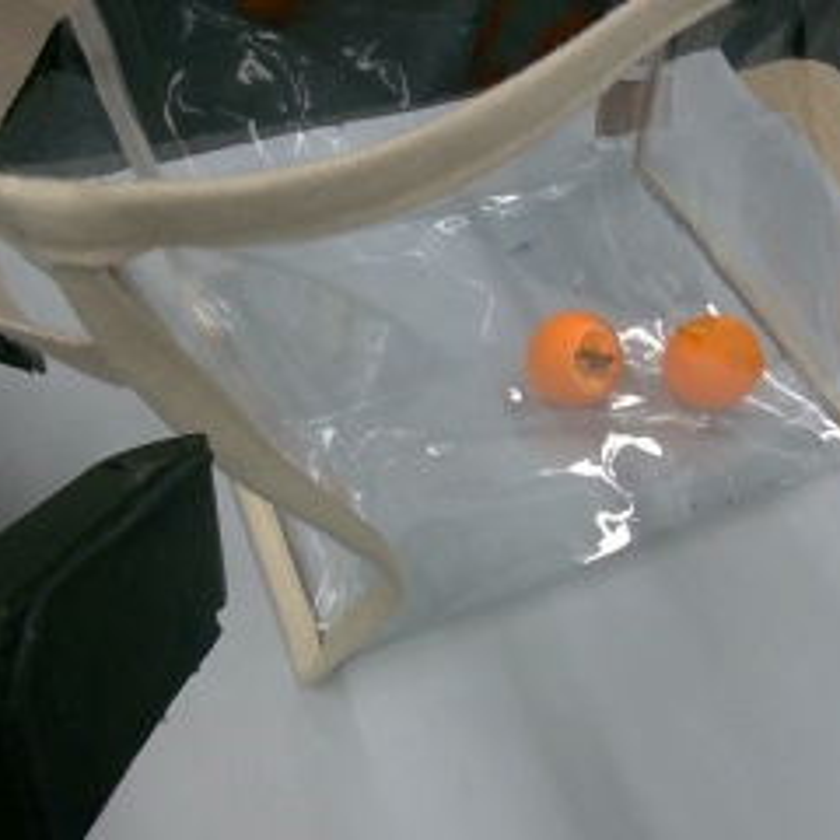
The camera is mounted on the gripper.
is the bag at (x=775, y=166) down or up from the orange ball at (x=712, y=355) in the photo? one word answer Up
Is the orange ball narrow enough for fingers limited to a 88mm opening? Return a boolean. True
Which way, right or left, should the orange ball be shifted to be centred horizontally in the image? Left
